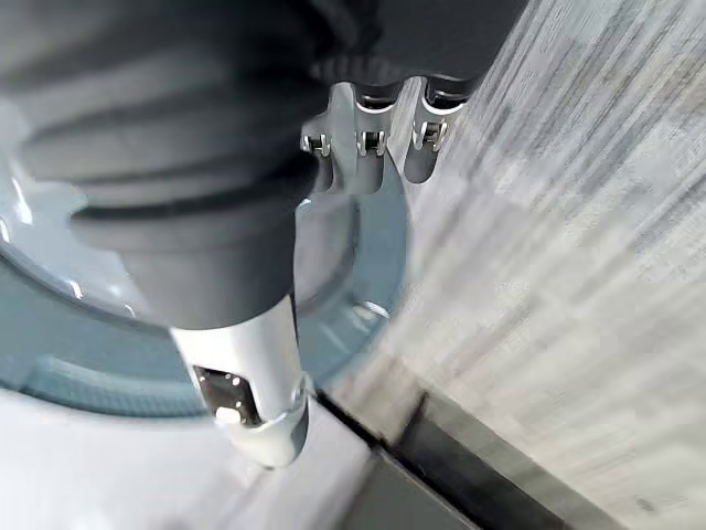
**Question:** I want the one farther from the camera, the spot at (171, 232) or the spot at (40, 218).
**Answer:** the spot at (40, 218)

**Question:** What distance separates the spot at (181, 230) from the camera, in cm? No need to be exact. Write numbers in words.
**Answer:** six centimetres

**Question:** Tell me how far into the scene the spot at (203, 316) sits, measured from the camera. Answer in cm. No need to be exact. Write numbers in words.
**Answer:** seven centimetres

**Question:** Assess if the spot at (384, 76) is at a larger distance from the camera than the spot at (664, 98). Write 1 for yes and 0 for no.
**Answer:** 0

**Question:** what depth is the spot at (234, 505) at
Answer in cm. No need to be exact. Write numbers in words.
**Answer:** one hundred three centimetres

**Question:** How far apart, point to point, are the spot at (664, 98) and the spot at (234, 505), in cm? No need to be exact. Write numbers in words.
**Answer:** one hundred twenty-nine centimetres

